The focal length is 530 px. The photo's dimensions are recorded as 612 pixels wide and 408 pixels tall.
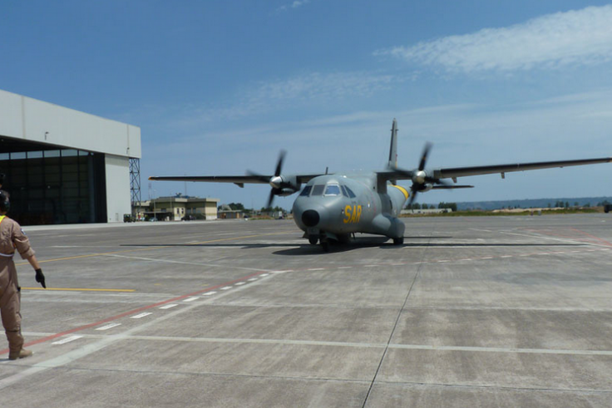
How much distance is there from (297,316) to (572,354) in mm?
3865

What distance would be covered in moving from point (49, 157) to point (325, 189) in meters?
58.6

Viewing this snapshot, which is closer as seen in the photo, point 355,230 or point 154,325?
point 154,325

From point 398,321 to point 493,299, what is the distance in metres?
2.68

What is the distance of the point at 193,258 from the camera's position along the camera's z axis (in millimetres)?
18333

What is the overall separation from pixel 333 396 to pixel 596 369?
2762 millimetres

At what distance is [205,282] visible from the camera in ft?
40.2

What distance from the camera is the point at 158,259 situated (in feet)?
59.8

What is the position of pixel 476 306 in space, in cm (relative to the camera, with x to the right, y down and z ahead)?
(288, 173, 897)

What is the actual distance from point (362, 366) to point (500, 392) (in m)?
1.40

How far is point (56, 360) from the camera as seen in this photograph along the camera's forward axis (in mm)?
5838

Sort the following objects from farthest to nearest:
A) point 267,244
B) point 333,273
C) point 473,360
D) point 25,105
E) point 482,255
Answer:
1. point 25,105
2. point 267,244
3. point 482,255
4. point 333,273
5. point 473,360

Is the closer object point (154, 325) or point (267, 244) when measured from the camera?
point (154, 325)

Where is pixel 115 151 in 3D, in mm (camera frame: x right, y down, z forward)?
(-24404, -6717, 66912)

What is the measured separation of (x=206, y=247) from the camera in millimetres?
23940

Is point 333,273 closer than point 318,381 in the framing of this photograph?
No

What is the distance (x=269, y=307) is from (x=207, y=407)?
463 cm

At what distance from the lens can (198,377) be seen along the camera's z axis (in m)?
5.17

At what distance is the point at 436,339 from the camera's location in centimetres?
668

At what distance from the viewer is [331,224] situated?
19019 millimetres

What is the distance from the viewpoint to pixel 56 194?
68541mm

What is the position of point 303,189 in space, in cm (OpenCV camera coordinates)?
(-12, -58, 2047)

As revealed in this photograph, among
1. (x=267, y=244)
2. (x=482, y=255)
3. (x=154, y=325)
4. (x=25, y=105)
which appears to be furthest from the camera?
(x=25, y=105)
